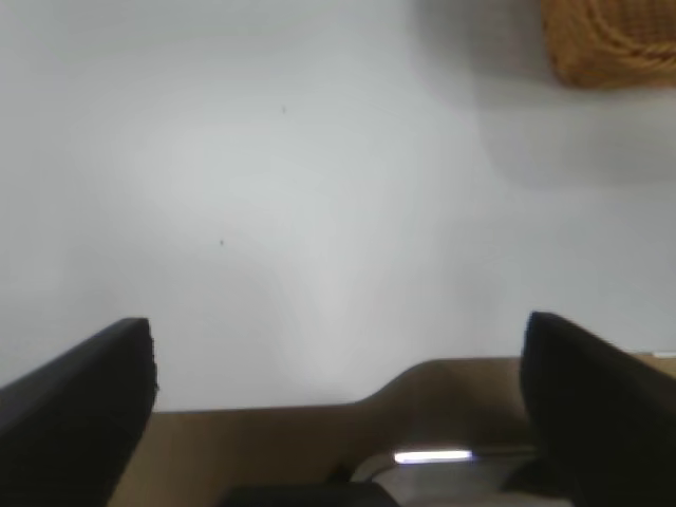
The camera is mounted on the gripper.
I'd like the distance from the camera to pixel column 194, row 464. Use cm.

Roughly 32.9 centimetres from the viewpoint.

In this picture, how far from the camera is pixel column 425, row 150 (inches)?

Maybe 14.4 inches.

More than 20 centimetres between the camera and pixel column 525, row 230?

Yes

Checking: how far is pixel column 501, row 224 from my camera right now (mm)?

Around 361 millimetres.

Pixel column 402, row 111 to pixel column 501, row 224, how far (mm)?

It's about 100 millimetres.

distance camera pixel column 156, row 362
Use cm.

I'd estimate 33.4 centimetres.

